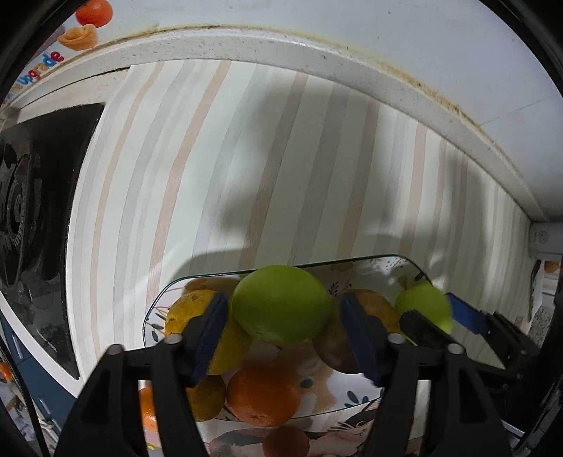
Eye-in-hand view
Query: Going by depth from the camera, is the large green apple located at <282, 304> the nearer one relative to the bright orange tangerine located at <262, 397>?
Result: yes
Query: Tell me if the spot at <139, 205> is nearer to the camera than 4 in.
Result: no
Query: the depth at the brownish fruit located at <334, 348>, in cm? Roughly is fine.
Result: The brownish fruit located at <334, 348> sits about 13 cm away.
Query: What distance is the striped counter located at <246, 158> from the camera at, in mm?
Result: The depth is 175 mm.
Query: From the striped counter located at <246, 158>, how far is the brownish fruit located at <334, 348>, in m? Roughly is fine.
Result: approx 0.16 m
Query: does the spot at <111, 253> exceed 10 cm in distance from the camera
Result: yes
